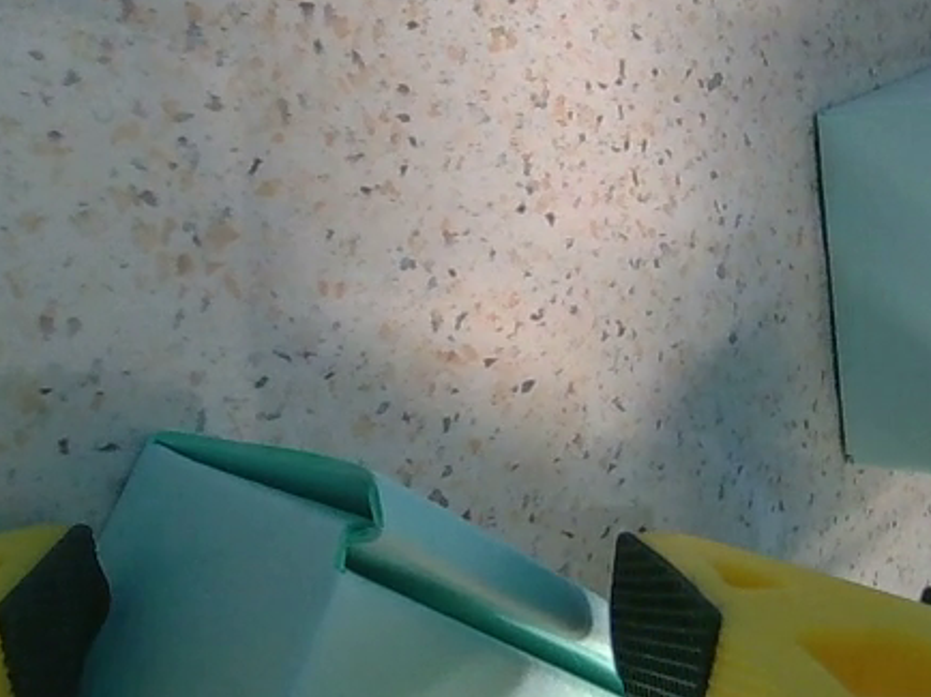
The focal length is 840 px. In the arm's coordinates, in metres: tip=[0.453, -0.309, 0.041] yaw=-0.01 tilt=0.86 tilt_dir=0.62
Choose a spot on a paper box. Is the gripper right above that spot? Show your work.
Paper box: at (318, 627)
Where the gripper would land: (360, 573)
Gap right in the image ≈ -0.015 m
Gap up in the image ≈ 0.003 m
Image right, in the arm's axes = (cos(yaw), sin(yaw)) = (cos(-0.01), sin(-0.01)) = (1.000, -0.010)
Image up, in the arm's axes = (-sin(yaw), cos(yaw)) = (0.010, 1.000)
Move = gap right × image right + gap up × image up = -0.015 × (1.000, -0.010) + 0.003 × (0.010, 1.000) = (-0.015, 0.003) m
New position = tip + move = (0.453, -0.309) + (-0.015, 0.003) = (0.438, -0.306) m
Length of the move = √((-0.015)² + 0.003²) = 0.015 m
Lined up (within 0.02 m)? 0.015 < 0.02, so yes
